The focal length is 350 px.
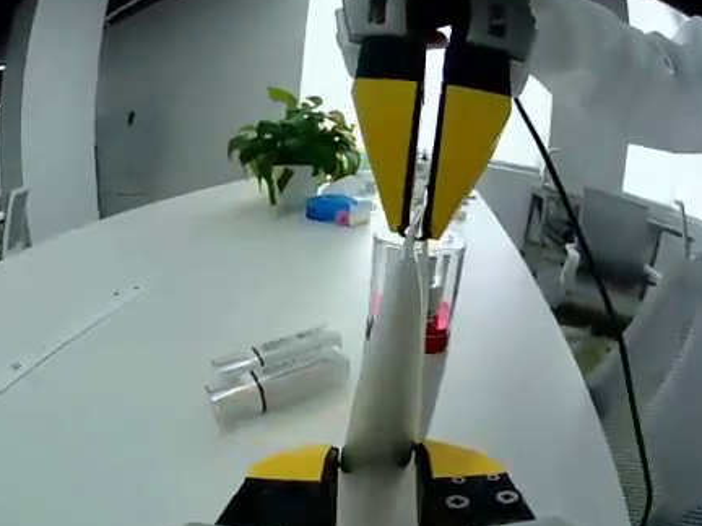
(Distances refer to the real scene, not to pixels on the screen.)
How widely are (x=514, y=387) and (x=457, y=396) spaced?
6.5cm

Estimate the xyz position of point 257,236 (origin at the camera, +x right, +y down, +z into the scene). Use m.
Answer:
(-0.198, -0.058, 0.712)

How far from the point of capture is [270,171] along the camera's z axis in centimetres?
90.4

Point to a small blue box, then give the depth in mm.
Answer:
(333,208), 821 mm

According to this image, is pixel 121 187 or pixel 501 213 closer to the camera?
pixel 501 213

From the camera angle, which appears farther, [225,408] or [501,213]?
[501,213]

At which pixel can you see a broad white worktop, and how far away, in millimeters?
[83, 435], 191 millimeters

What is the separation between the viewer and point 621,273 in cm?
156.4

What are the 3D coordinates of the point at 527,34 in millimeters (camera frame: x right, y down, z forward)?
(63, -86, 95)

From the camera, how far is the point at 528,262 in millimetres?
2071

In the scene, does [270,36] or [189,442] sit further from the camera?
[270,36]

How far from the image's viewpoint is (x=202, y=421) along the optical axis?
23.6cm

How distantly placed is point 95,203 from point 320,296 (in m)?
2.963

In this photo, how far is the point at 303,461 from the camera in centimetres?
9.3

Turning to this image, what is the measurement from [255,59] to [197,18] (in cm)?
84.6

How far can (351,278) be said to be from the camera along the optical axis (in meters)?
0.524

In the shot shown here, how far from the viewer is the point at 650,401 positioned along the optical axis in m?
0.216

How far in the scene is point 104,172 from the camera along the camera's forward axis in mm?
2909

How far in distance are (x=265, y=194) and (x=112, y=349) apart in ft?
3.208
